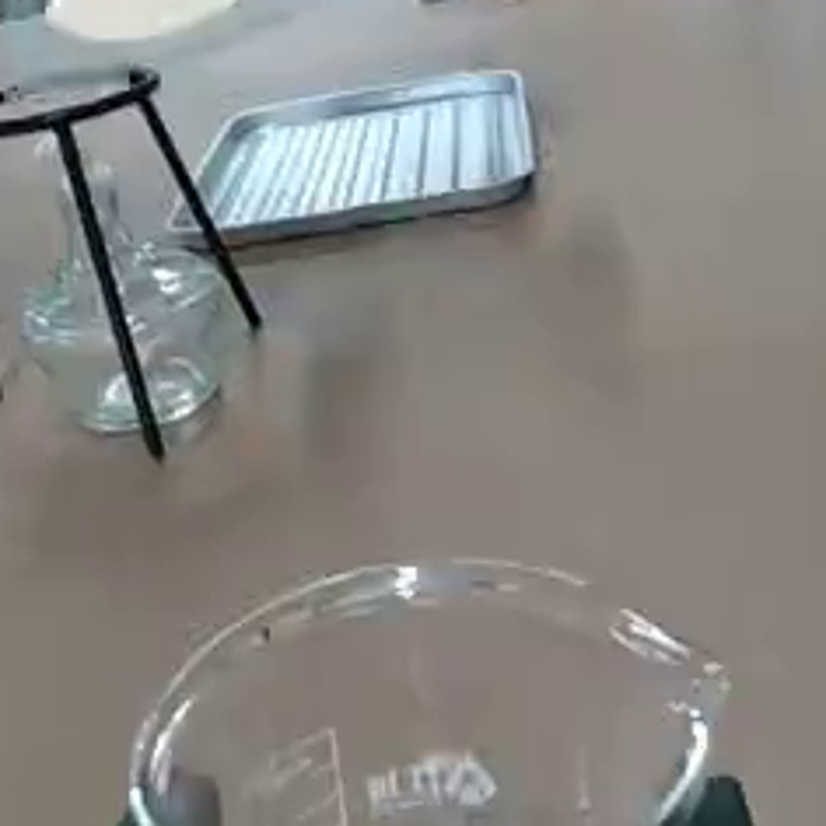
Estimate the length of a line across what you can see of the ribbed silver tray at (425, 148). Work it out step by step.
Real span: about 19.6 cm
Opposite edges: (202, 184), (530, 131)
Apparent span = sqrt((530 - 202)^2 + (184 - 131)^2) = 332 px
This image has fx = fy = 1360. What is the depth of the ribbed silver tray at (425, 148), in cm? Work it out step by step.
Depth = focal length * real span / apparent span = 1360 * 19.6 / 332 = 80.3 cm
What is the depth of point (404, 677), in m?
0.172
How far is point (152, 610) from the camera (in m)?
0.406
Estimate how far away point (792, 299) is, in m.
0.541
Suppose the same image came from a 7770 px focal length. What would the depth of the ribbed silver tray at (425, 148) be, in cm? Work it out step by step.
Depth = focal length * real span / apparent span = 7770 * 19.6 / 332 = 458.7 cm
